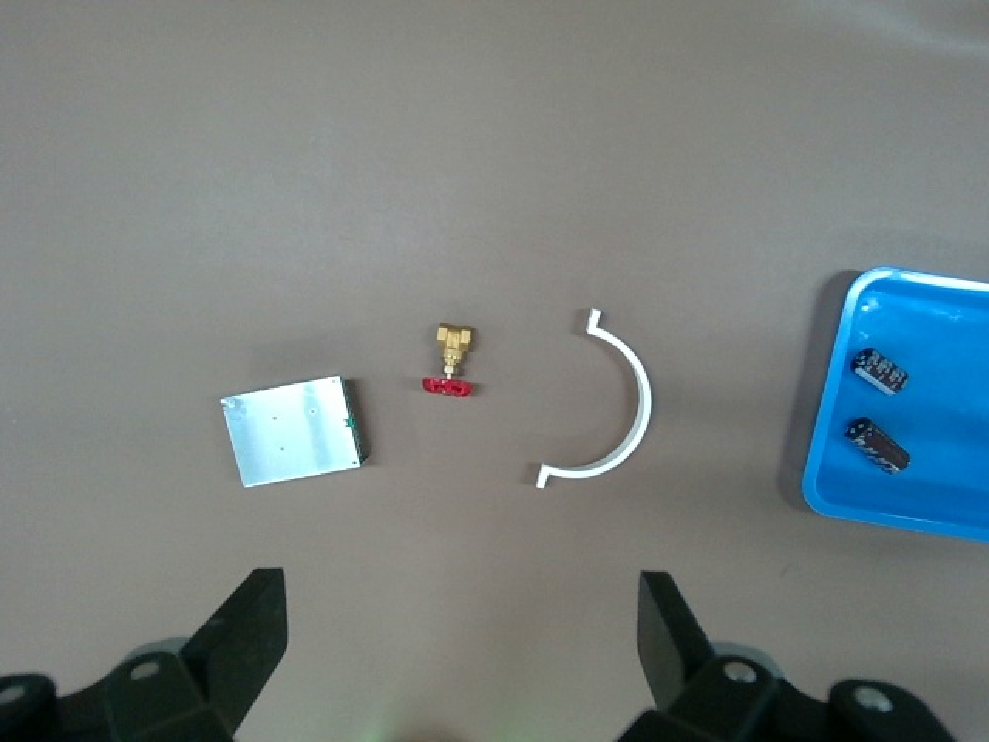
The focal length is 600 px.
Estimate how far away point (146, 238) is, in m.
0.636
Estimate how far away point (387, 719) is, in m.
0.705
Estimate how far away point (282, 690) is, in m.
0.703
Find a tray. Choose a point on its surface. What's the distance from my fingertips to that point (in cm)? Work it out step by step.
Where the fingertips would meet: pixel (461, 604), depth ~ 16.4 cm
Tray: pixel (924, 320), depth ~ 62.4 cm
Ahead = object depth - fingertip depth = 62.4 - 16.4 = 46.0 cm
Right of the fingertips ~ 45.8 cm
Down from the fingertips ~ -12.2 cm
Distance = sqrt(ahead**2 + right**2 + down**2) = sqrt(46.0**2 + 45.8**2 + (-12.2)**2) = 66.0 cm
